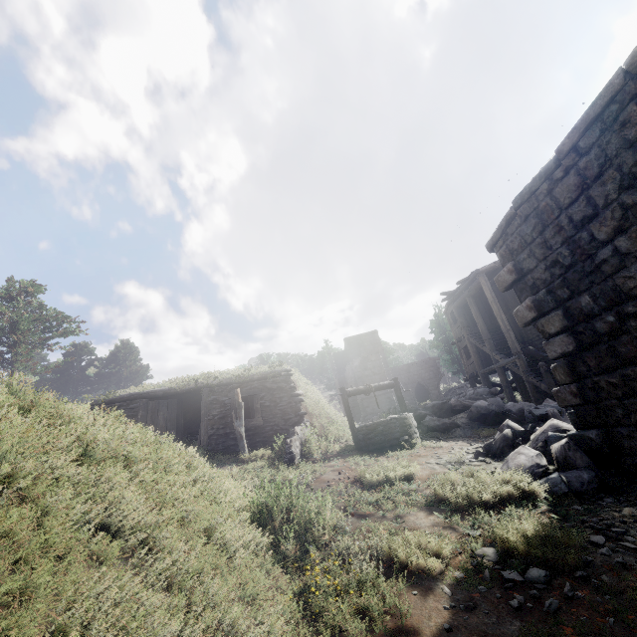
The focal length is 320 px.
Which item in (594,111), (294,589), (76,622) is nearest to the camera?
(76,622)

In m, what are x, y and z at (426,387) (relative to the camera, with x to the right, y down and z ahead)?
(12.14, 7.78, 35.81)

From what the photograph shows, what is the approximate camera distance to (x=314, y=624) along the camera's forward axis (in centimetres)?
286

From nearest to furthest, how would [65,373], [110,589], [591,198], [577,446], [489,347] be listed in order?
[110,589] → [591,198] → [577,446] → [489,347] → [65,373]

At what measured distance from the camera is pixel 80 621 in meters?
1.61

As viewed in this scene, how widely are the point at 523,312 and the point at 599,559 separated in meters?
4.21

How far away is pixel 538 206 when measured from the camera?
5578 millimetres

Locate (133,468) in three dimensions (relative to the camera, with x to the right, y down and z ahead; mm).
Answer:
(-1642, 1332, 2832)

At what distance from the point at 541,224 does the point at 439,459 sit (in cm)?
548

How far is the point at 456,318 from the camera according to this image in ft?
78.7

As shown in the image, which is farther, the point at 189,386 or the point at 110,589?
the point at 189,386

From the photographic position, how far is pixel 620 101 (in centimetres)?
399

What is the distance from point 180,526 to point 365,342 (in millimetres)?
34462

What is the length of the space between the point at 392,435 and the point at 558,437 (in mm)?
4009

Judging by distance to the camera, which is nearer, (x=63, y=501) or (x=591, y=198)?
(x=63, y=501)

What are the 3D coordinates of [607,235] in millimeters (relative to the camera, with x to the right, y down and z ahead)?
(4110, -1181, 4527)

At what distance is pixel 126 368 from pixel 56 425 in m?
51.7

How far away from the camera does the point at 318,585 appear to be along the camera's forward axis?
334 centimetres

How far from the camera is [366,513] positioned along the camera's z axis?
5.00 metres

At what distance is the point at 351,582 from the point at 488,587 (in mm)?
1332

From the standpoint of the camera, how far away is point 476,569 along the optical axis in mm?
3408

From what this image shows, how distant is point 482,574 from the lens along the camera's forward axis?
329 centimetres

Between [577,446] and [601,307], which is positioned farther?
[577,446]
